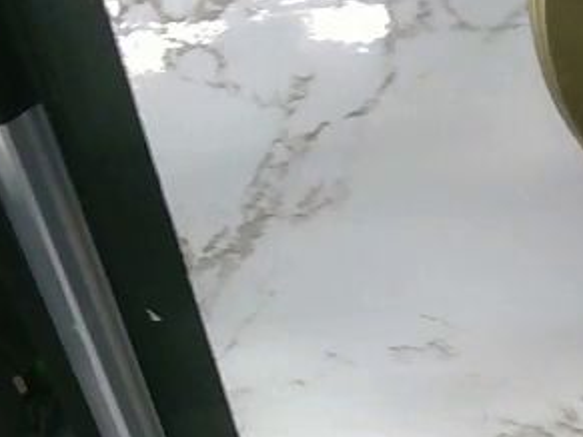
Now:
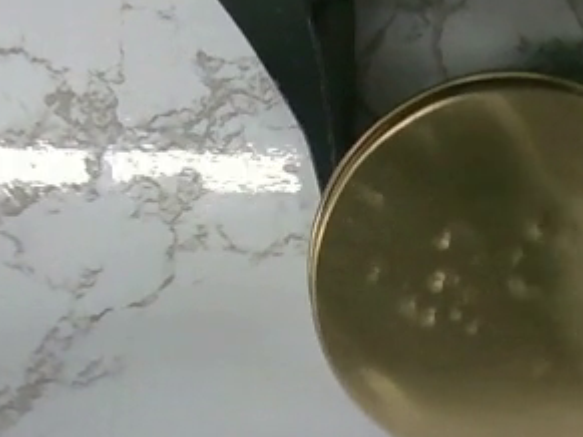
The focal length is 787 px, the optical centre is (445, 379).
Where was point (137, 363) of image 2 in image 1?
[361, 185]
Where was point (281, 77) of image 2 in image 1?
moved
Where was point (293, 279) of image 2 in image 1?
[536, 56]
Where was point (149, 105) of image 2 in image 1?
out of view
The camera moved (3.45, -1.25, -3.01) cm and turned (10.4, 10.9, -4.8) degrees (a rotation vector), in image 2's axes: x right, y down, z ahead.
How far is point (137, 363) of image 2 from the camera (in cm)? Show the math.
In image 1: (361, 185)
Lens distortion: small
With the camera's turn undone = (361, 185) rotated by (-10.4, -10.9, 4.8) degrees = (220, 315)
Parallax in x = 220 - 137 = 83 px
Pixels from centre = 220 - 445 = -225 px
Depth = (focal length * move right - pixels from centre * move ahead) / parallax = (787 * 3.45 - (-225) * (-3.01)) / 83 = (2715.15 - 677.25) / 83 = 2037.9 / 83 = 24.6 cm
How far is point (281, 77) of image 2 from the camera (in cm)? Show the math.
In image 1: it moved, so can't triangulate
Estimated depth ≈ 16.1 cm
